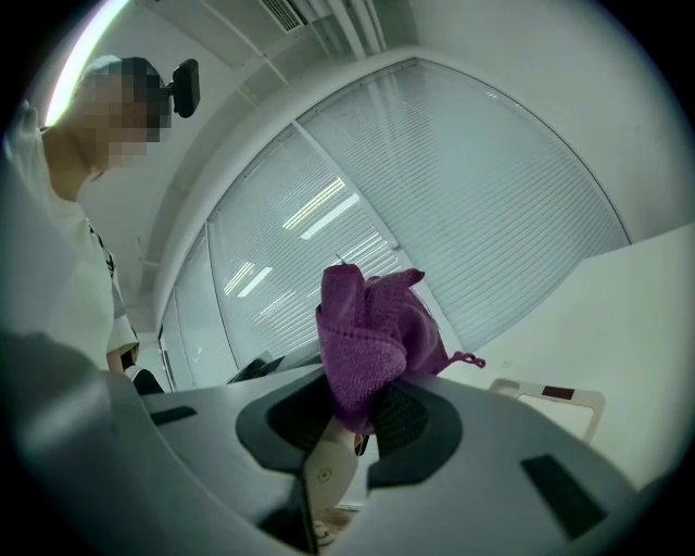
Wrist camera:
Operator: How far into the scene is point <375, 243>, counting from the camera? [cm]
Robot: 59.8 cm
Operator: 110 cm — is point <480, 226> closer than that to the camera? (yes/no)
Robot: yes
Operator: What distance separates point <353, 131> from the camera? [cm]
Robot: 69.6 cm
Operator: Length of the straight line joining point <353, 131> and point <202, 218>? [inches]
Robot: 56.5 in
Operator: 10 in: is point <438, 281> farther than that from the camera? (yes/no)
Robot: yes
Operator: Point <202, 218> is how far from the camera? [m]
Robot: 1.139 m
